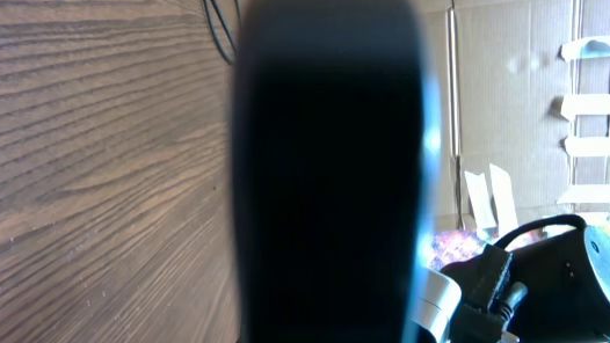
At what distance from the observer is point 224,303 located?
407mm

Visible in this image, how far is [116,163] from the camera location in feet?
0.810

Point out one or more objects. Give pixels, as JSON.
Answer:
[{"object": "phone", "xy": [328, 185]}]

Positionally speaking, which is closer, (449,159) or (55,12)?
(55,12)

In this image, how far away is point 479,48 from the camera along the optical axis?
0.930m

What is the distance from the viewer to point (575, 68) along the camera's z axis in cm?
92.2

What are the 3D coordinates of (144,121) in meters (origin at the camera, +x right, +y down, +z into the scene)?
(-0.120, -0.038, 0.285)

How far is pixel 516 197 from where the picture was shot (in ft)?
3.371

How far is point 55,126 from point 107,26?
91 mm

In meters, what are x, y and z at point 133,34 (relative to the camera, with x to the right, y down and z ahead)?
(-0.128, -0.103, 0.282)

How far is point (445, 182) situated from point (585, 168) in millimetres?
374

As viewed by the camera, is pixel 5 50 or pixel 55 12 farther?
pixel 55 12

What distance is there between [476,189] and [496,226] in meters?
0.131

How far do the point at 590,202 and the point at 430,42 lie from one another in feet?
2.084

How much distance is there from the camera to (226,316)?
407 millimetres

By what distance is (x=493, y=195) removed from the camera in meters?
1.031

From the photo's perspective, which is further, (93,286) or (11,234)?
(93,286)

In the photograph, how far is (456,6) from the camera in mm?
908
